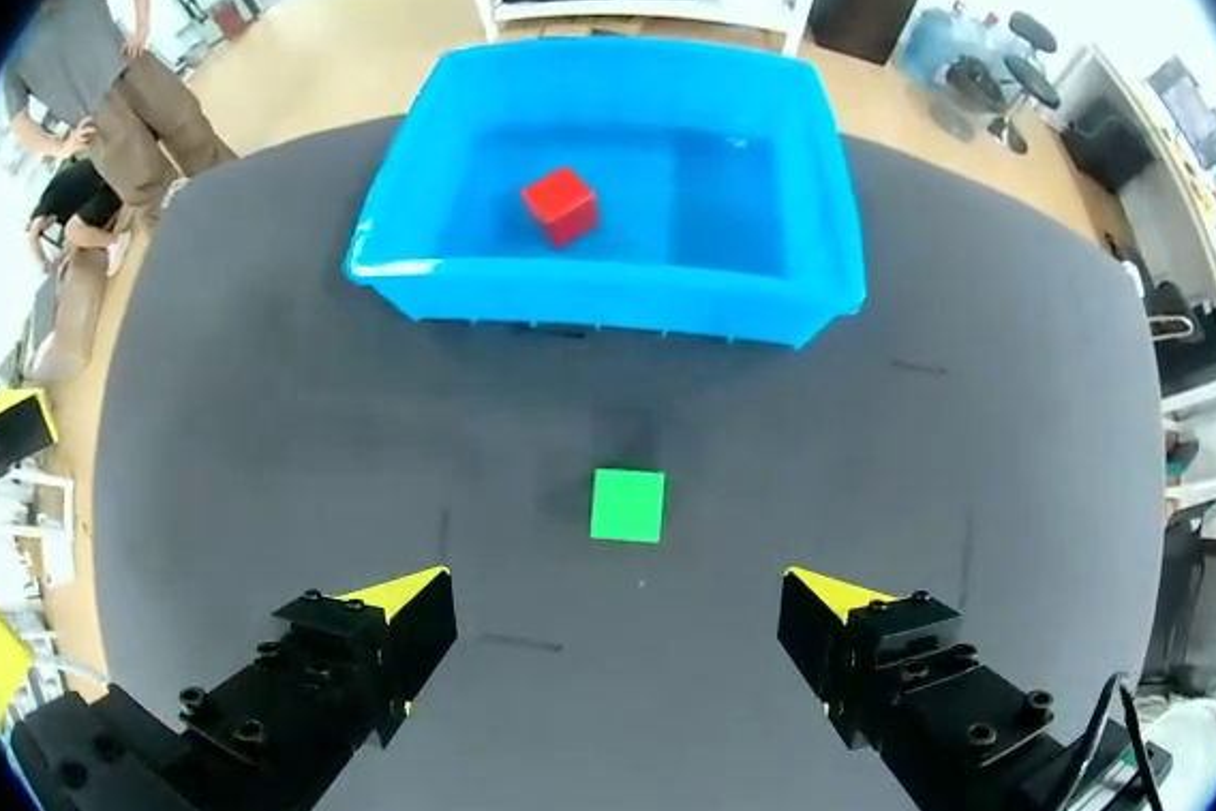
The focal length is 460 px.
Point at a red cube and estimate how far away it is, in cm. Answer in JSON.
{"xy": [561, 204], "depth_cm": 21.1}
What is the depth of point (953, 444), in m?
0.22
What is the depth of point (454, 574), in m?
0.21
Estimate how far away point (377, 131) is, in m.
0.27
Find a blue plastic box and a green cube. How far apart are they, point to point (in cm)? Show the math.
Blue plastic box: at (615, 296), depth ≈ 18.6 cm
Green cube: at (626, 506), depth ≈ 19.0 cm
Gap in the image plane ≈ 8.9 cm
Depth gap = 19.0 − 18.6 = 0.4 cm
Distance = √(gap in the image plane² + depth gap²) = √(8.9² + 0.4²) = 8.9 cm
